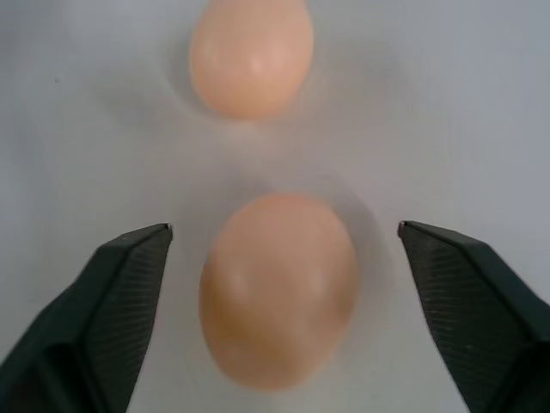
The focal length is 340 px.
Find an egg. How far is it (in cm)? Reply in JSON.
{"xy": [279, 280], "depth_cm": 7.8}
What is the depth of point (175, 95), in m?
0.129
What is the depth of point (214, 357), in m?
0.085
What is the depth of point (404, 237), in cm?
9.1
